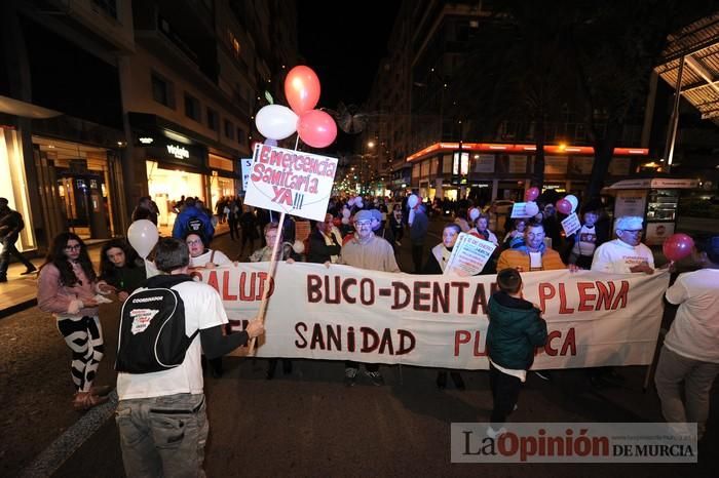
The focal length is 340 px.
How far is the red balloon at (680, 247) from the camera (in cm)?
359.8
